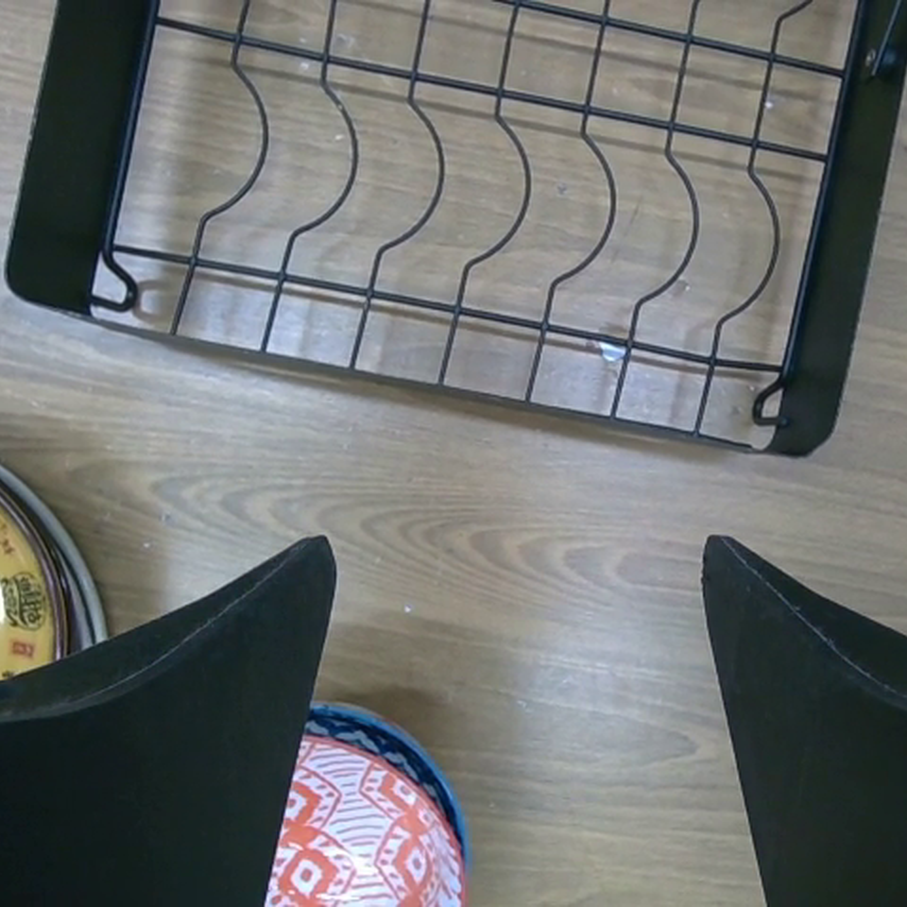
Relative to my fingers, the glossy yellow bowl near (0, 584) is on my left.
Measured sideways from the fingers, the position of the rack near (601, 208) is 3.2 centimetres to the right.
The axial distance from the jaws to the glossy yellow bowl is 6.5 centimetres.
The approach depth from the fingertips to the rack is about 21.0 centimetres.
